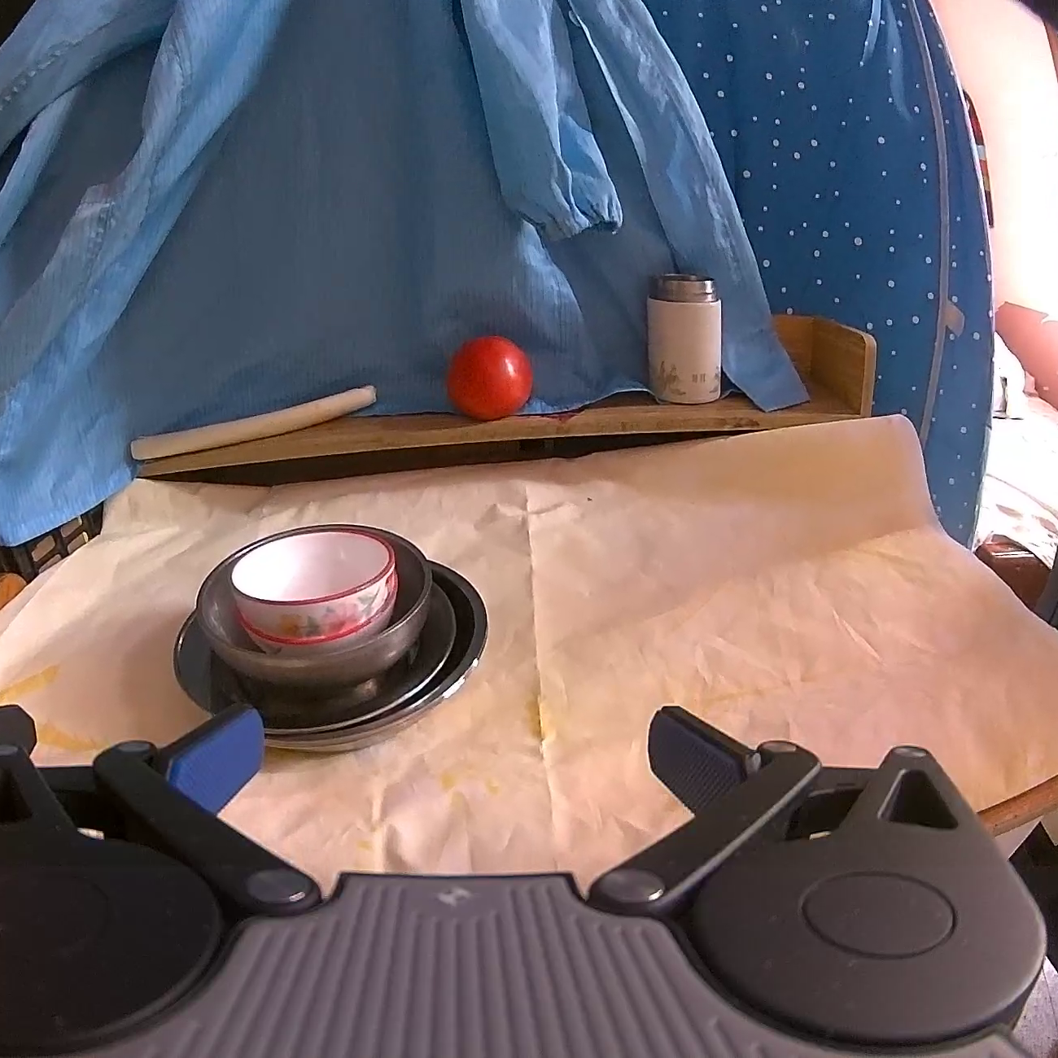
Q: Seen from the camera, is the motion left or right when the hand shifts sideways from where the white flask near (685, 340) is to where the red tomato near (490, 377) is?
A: left
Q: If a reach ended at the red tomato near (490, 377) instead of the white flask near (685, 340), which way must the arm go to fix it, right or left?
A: right
